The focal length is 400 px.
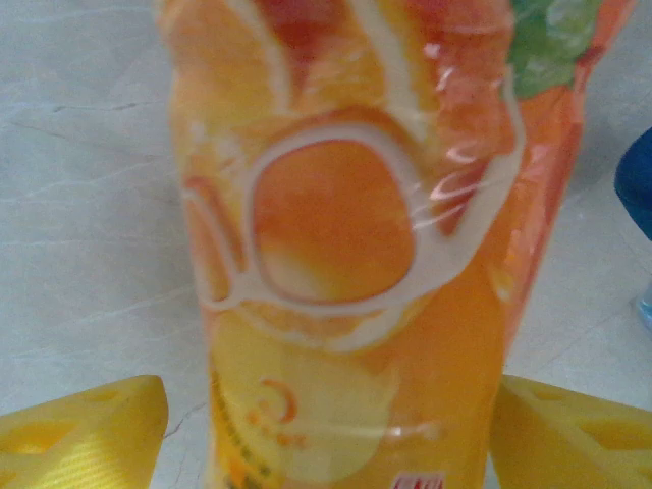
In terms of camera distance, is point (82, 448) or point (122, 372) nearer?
point (82, 448)

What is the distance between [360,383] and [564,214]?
0.255 feet

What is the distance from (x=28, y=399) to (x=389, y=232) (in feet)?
0.422

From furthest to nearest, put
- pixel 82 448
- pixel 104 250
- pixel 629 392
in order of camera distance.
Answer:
pixel 629 392
pixel 104 250
pixel 82 448

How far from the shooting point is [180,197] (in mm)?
101

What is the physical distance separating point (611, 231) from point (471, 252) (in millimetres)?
69

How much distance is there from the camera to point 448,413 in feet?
0.229

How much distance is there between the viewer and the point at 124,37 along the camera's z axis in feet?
0.286

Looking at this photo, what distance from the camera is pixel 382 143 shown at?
0.208 feet

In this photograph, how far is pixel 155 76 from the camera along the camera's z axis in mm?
90

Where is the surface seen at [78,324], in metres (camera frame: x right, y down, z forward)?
(-0.069, 0.023, 0.114)

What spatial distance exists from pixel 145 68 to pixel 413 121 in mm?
63

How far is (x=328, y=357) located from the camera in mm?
66

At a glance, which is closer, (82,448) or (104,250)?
(82,448)

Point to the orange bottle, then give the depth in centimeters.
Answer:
[346, 234], 6.4 centimeters

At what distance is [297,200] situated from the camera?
0.209 feet

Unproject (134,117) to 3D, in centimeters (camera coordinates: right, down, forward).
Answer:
(-4.4, -3.0, 9.4)

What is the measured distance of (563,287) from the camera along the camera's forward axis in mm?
115
